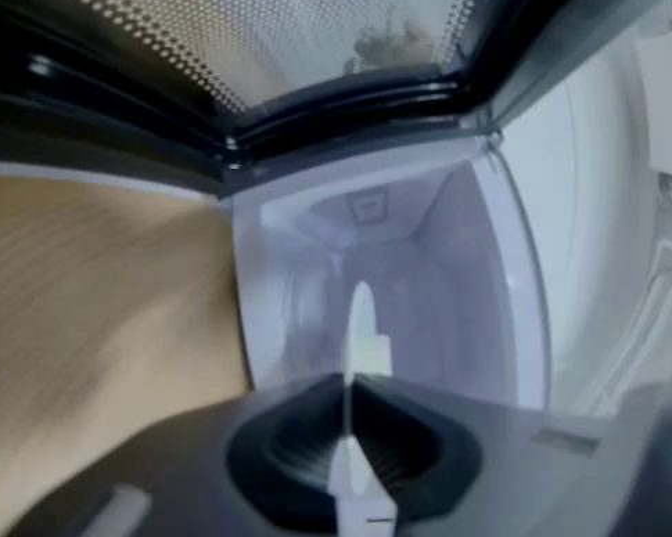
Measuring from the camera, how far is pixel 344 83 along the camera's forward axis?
10.3 cm

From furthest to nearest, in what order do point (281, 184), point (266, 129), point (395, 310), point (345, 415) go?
point (395, 310) > point (281, 184) > point (266, 129) > point (345, 415)

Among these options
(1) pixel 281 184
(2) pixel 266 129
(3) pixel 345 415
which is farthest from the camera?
(1) pixel 281 184

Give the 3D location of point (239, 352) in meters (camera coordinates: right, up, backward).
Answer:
(-0.086, -0.074, -0.169)

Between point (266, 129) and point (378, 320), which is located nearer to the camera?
point (266, 129)

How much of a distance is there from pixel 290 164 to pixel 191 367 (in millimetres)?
162

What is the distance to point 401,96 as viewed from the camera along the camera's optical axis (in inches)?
4.23

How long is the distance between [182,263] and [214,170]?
0.073 m

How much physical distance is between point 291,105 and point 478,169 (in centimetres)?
14.3

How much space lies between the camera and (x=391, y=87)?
104 mm

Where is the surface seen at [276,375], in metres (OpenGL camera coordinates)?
(-0.047, -0.084, -0.150)

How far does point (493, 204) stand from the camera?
12.8 cm

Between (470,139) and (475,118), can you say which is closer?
(475,118)

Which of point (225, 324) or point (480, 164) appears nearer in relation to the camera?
point (480, 164)

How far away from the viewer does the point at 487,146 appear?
0.129 meters

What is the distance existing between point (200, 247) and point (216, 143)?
0.081 metres

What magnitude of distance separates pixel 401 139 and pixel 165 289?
0.192m

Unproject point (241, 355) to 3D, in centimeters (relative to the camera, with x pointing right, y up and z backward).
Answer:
(-8.4, -7.7, -17.1)

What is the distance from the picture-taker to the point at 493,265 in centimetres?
13.5

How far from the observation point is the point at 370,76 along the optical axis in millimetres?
98

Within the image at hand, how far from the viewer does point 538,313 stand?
0.367ft

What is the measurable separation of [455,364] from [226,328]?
315mm

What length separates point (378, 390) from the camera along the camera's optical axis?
80 mm
